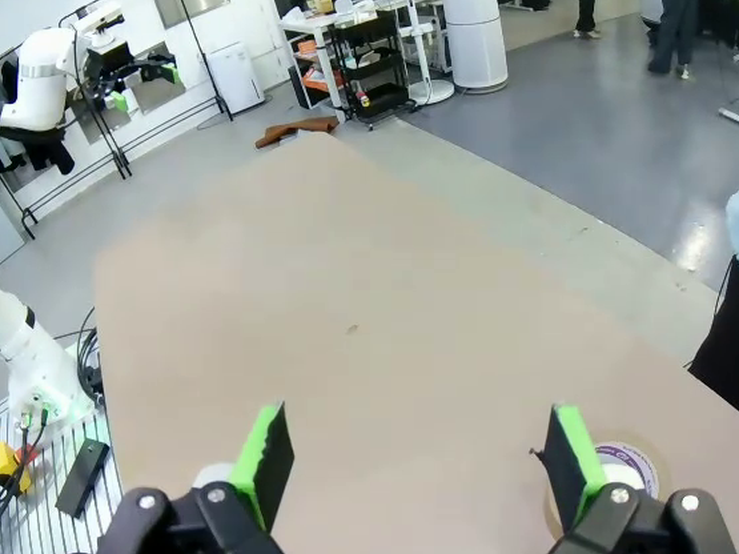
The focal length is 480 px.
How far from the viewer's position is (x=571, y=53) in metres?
3.339

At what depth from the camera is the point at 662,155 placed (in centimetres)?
211.9

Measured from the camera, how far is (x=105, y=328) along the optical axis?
721mm

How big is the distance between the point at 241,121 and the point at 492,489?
3.766 metres

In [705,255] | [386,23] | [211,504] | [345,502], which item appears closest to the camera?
[211,504]

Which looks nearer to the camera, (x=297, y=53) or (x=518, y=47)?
(x=297, y=53)

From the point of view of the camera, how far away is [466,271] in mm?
611

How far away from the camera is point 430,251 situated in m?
0.656

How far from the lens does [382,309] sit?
1.962 ft

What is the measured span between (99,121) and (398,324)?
12.565 feet

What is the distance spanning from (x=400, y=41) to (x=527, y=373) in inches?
116.20

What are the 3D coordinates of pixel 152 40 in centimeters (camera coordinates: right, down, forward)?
(-178.6, -191.5, 326.1)

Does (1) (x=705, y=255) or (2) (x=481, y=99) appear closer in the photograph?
(1) (x=705, y=255)

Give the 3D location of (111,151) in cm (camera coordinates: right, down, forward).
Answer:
(-221.1, -106.8, 354.9)

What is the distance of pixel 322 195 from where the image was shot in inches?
32.83

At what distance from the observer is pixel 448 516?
15.54 inches

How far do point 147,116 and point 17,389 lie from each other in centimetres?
348.1

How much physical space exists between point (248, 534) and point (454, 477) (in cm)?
38.1

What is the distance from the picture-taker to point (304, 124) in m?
3.136

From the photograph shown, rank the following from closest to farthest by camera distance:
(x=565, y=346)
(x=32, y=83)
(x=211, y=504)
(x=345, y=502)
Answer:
1. (x=211, y=504)
2. (x=345, y=502)
3. (x=565, y=346)
4. (x=32, y=83)

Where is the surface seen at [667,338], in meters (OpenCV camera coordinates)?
(1.014, 0.211, 1.388)

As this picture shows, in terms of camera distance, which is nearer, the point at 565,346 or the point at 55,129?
the point at 565,346

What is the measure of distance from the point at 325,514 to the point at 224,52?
152.51 inches
